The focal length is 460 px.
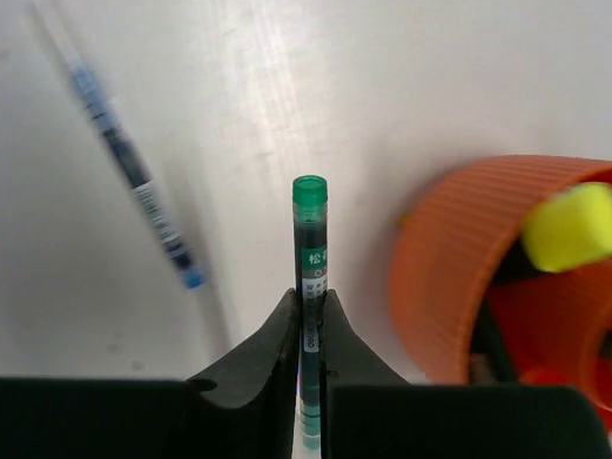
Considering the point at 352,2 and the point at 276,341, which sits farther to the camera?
the point at 352,2

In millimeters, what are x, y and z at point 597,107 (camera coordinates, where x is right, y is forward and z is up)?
(192, 294, 81)

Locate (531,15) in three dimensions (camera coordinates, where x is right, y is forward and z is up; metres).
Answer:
(0.132, 0.265, 0.125)

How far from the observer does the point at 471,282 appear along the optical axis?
0.603 feet

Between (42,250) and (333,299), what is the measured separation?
156 millimetres

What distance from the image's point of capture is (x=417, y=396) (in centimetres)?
3.2

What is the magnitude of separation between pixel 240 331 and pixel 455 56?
0.642ft

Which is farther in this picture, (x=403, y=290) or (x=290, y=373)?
(x=403, y=290)

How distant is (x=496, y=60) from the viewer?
0.265 m

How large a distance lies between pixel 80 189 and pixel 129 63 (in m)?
0.062

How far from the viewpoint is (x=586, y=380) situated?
0.177 m

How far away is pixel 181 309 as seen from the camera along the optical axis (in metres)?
0.245

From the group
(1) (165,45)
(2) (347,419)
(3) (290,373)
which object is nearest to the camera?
(2) (347,419)

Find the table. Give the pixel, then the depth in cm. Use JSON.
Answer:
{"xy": [308, 65], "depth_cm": 23.6}

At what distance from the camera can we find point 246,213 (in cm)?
24.4

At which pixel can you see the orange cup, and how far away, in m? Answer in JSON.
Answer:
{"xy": [449, 264], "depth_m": 0.201}

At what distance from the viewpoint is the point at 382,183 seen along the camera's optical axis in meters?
0.262

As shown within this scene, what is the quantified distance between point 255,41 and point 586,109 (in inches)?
8.59

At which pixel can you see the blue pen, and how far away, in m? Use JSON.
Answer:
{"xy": [120, 159], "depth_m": 0.215}

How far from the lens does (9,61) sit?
0.201m
